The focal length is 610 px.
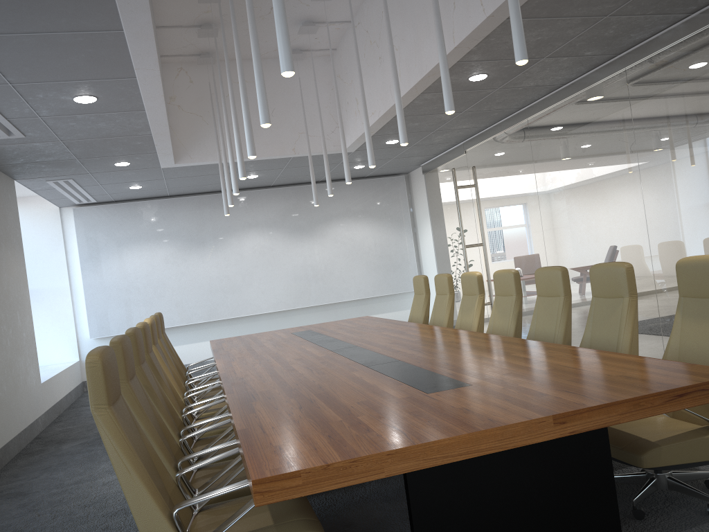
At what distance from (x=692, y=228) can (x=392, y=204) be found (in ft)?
24.7

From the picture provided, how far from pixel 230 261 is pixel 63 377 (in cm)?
365

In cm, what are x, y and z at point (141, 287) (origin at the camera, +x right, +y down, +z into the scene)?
(-405, 40, 1169)

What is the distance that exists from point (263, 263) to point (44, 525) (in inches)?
312

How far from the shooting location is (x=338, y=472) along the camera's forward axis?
2333 millimetres

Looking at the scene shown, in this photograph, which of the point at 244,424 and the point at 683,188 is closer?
the point at 244,424

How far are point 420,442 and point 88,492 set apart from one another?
408 centimetres

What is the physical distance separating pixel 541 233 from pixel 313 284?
5.32 meters

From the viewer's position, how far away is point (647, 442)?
11.1 ft

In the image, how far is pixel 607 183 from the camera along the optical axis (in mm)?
7090

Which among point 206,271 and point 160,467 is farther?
point 206,271

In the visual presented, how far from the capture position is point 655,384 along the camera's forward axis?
9.36ft

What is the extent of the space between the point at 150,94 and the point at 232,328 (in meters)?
7.15

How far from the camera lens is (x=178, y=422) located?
470 cm

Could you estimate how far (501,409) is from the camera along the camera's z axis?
278 cm

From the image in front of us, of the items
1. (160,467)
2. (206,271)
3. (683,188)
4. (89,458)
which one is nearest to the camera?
(160,467)

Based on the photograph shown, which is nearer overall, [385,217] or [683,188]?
[683,188]

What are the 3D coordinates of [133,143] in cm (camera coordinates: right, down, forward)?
(-270, -151, 752)

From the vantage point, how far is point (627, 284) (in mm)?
4385

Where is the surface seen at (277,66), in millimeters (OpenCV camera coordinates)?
(-1192, -3074, 9482)

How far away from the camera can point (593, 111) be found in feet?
23.5

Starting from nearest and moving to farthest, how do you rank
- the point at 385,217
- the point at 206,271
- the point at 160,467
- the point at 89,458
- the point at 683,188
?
the point at 160,467, the point at 683,188, the point at 89,458, the point at 206,271, the point at 385,217

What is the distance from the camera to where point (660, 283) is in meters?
6.49
